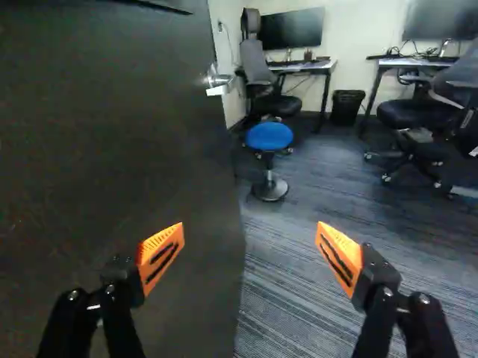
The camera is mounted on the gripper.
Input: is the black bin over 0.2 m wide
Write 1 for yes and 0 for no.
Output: 1
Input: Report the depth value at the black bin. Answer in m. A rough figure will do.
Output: 2.2 m
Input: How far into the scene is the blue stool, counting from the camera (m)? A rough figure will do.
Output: 1.2 m
